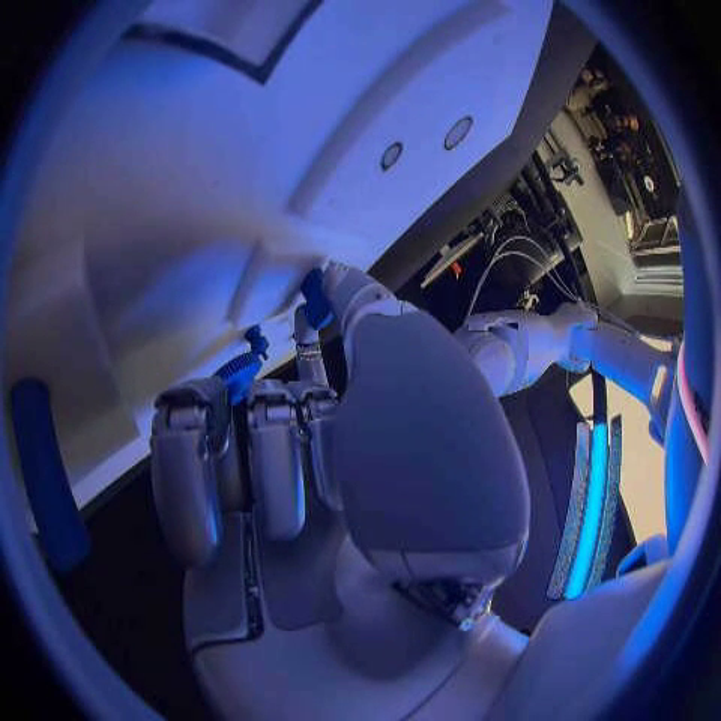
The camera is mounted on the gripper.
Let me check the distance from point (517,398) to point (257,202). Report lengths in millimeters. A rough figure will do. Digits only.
2721

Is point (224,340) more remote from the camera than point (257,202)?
yes

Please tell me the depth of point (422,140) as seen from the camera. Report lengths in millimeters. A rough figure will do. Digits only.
74

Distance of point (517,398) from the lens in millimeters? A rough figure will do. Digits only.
1911

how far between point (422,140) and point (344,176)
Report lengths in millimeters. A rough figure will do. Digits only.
45

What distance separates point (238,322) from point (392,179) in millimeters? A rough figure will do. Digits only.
110

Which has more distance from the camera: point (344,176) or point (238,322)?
point (238,322)

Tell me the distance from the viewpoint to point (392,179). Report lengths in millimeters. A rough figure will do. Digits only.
95

